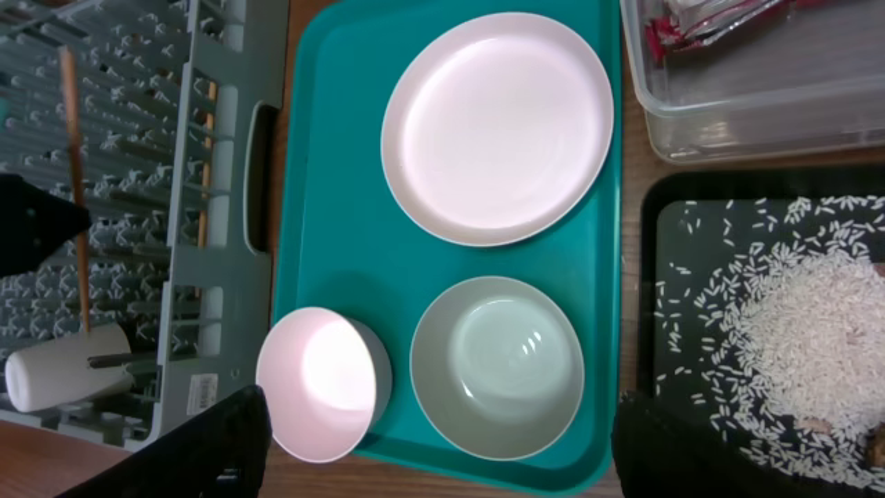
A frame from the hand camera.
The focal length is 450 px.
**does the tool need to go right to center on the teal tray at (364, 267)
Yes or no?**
no

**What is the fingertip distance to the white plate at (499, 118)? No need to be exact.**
306mm

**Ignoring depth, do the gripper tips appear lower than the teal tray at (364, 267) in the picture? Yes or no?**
yes

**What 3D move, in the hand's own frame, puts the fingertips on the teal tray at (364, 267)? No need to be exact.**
68mm to the left; 114mm down; 288mm forward

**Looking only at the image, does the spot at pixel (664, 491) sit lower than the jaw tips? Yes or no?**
yes

